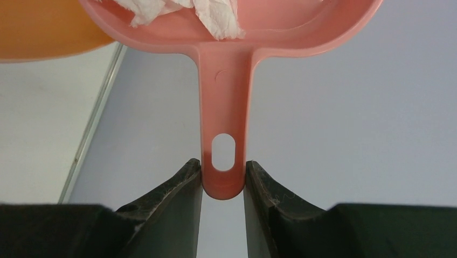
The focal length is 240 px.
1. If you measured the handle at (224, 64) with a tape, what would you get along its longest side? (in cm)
8
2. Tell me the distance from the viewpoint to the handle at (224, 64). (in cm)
12
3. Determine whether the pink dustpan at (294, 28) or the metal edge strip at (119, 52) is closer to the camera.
pink dustpan
